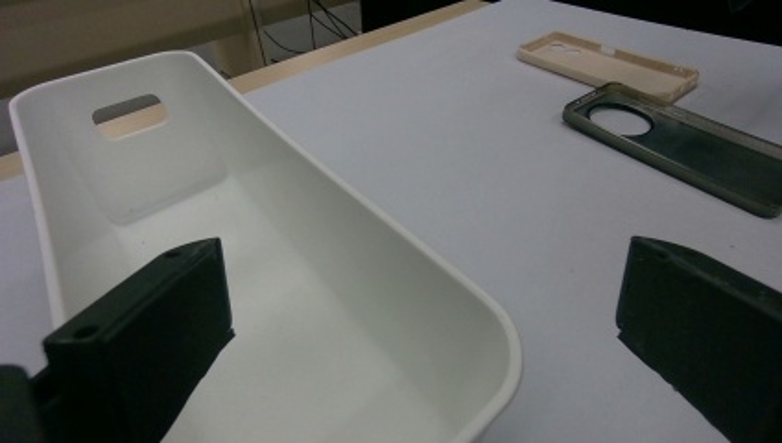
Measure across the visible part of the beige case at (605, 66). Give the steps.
Actual span ≈ 17.3 cm
Opposite edges: (523, 44), (691, 90)
Span in pixels = √((691 − 523)² + (90 − 44)²) = 174 px
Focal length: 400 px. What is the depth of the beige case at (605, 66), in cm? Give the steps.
Depth = focal length × actual span / span in pixels = 400 × 17.3 / 174 = 39.8 cm
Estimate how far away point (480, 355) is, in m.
0.126
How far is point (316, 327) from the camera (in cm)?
21.5
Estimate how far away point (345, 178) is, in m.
0.314
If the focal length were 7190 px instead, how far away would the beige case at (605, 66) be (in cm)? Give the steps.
Depth = focal length × actual span / span in pixels = 7190 × 17.3 / 174 = 714.9 cm
